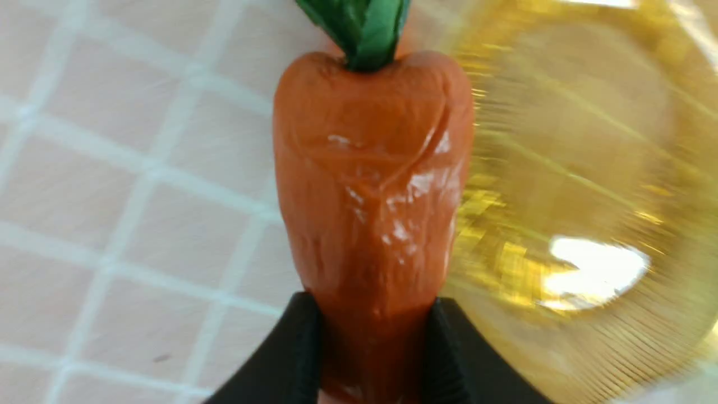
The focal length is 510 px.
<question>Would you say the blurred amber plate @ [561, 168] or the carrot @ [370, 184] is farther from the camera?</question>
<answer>the blurred amber plate</answer>
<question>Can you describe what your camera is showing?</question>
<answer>A shiny orange-red, carrot-shaped object with a green top is between my dark gripper fingers. Behind it is a blurry, see-through amber dish on the right. The surface below is pale pinkish with a grid of lighter lines.</answer>
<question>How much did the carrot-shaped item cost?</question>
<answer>I can't tell its price from the photo.</answer>
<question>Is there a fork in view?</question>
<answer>No, I don't see one.</answer>
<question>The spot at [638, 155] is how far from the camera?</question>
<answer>approx. 280 millimeters</answer>
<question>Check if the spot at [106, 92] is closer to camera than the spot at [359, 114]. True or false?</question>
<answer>false</answer>
